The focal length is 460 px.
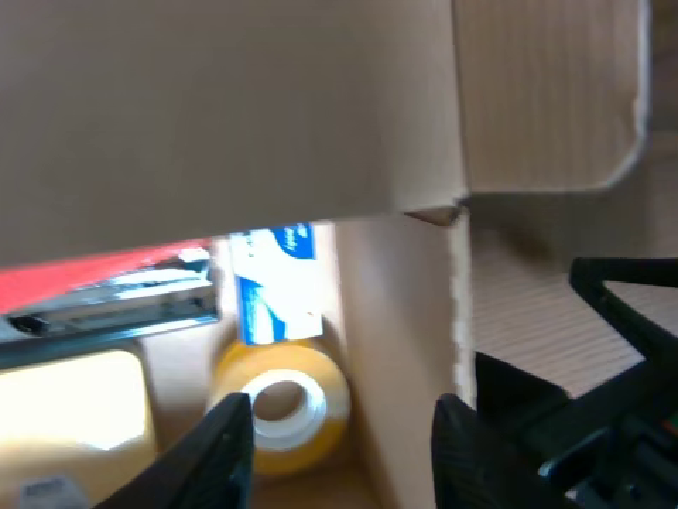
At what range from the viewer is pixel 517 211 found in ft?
0.706

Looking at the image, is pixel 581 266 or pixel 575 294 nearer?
pixel 581 266

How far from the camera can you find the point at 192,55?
0.246ft

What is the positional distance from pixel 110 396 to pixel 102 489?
1.51 inches

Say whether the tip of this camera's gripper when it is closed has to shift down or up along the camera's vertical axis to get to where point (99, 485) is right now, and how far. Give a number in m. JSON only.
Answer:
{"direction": "down", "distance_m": 0.055}

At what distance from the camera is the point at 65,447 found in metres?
0.169

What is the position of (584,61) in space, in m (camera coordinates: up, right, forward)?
(0.026, 0.033, 0.062)

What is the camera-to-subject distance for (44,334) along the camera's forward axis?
15.7cm

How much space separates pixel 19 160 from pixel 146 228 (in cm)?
2.1

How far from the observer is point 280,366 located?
0.581 feet

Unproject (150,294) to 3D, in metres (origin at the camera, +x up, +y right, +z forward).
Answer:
(-0.015, -0.068, 0.165)

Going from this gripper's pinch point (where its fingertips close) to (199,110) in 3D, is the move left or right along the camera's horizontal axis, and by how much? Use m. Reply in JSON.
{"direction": "left", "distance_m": 0.022}

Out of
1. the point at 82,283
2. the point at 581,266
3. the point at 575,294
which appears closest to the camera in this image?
the point at 82,283

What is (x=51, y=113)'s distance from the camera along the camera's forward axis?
0.235 feet

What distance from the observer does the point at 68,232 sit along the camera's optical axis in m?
0.075

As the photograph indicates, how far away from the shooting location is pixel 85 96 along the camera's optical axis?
72 millimetres

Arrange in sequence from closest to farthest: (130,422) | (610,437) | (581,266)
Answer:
1. (610,437)
2. (130,422)
3. (581,266)

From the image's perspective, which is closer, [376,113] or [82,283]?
[376,113]

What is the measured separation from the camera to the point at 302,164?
0.082 metres

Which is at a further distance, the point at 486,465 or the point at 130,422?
the point at 130,422

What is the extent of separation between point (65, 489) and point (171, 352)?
0.207 feet

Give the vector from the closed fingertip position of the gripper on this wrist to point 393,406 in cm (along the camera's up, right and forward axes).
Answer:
(-1.6, 1.9, 5.6)

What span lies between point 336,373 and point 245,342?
0.039 metres

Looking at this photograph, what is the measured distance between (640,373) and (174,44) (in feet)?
0.418

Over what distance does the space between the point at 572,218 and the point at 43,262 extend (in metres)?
0.222

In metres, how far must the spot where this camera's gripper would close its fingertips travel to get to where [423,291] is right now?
0.036

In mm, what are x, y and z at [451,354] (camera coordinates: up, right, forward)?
(-22, 25, 102)
